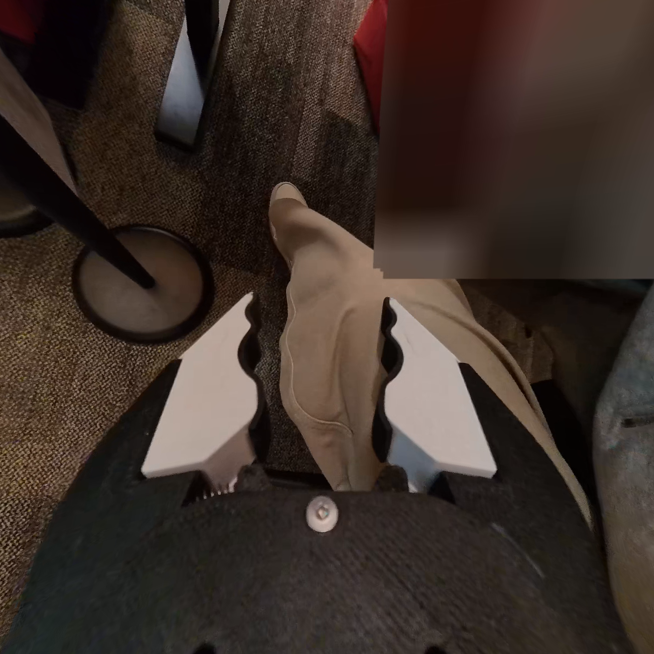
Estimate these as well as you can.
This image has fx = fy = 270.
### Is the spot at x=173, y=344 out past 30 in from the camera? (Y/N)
N.

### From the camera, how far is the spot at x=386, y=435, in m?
0.073 m.

